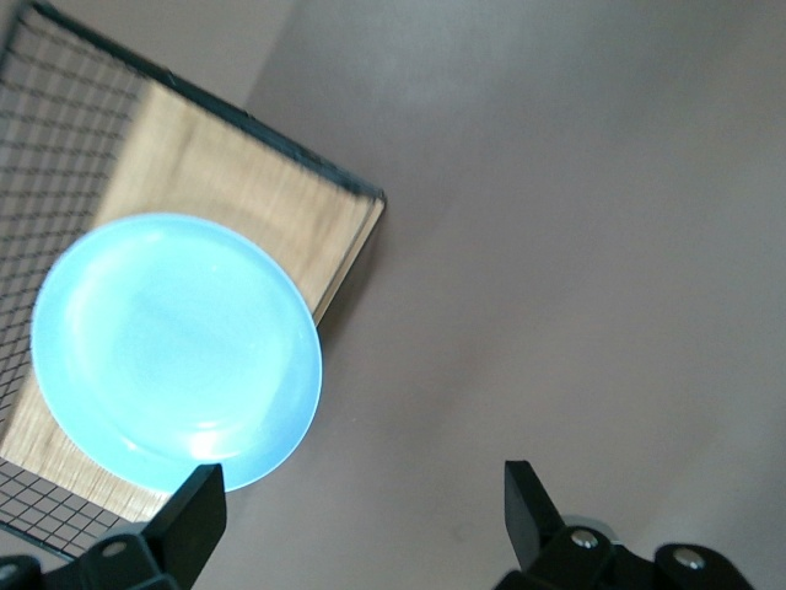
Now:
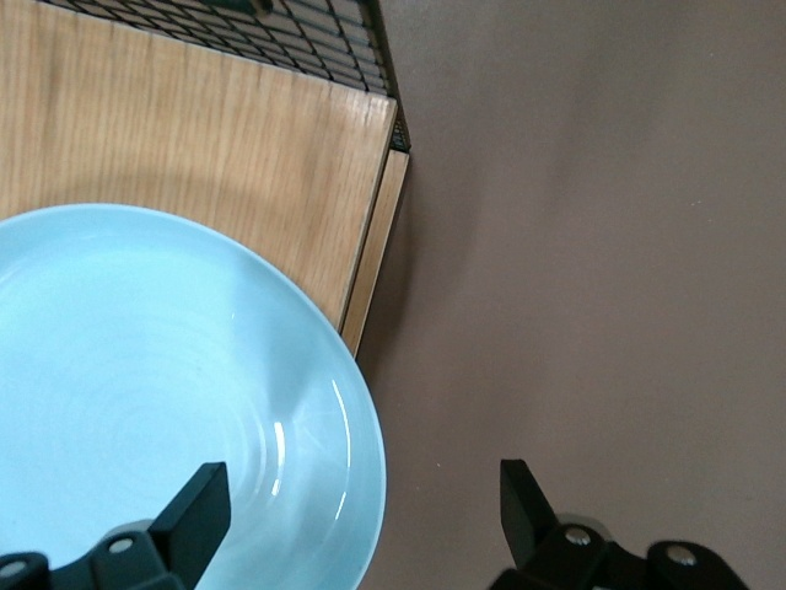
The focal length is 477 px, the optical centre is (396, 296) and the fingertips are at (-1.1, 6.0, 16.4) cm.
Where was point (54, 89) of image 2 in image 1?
[186, 144]
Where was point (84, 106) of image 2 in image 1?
[200, 158]
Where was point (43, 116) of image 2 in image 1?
[175, 156]
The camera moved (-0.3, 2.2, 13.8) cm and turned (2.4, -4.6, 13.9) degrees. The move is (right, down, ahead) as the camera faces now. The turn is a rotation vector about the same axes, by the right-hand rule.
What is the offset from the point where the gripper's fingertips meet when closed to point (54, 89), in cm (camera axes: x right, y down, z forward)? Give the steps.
Same point in image 1: (186, 144)
Lens distortion: small
Corrected for the turn = (186, 144) rotated by (-2.4, 4.6, -13.9) degrees = (205, 218)
Disparity in x = 205 − 54 = 151 px
Pixels from centre = 205 − 396 = -191 px
Depth = (focal length × move right − pixels from centre × move ahead) ÷ disparity = (477 × (-0.3) − (-191) × 13.8) ÷ 151 = (-143.1 − (-2635.8)) ÷ 151 = 2492.7 ÷ 151 = 16.5 cm
Right of the camera = (x − centre x) × depth ÷ focal length = (54 − 396) × 16.5 ÷ 477 = -11.8 cm
Down from the camera = (y − centre y) × depth ÷ focal length = (89 − 296) × 16.5 ÷ 477 = -7.2 cm
From the fingertips = (right, down, depth) − fingertips = (-11.8, -7.2, 16.5) − (-1.1, 6.0, 16.4) = (-10.7, -13.2, 0.1) cm
Between the fingers? no
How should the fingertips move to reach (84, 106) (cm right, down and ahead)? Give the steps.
Same point in image 1: (200, 158)
Lens distortion: small
Corrected for the turn = (200, 158) rotated by (-2.4, 4.6, -13.9) degrees = (221, 227)
Disparity in x = 221 − 84 = 137 px
Pixels from centre = 221 − 396 = -175 px
Depth = (focal length × move right − pixels from centre × move ahead) ÷ disparity = (477 × (-0.3) − (-175) × 13.8) ÷ 137 = (-143.1 − (-2415)) ÷ 137 = 2271.9 ÷ 137 = 16.6 cm
Right of the camera ≈ -11.0 cm
Down from the camera ≈ -6.7 cm
From the fingertips = (right, down, depth) − fingertips = (-11.0, -6.7, 16.6) − (-1.1, 6.0, 16.4) = (-9.9, -12.7, 0.2) cm
Between the fingers? no
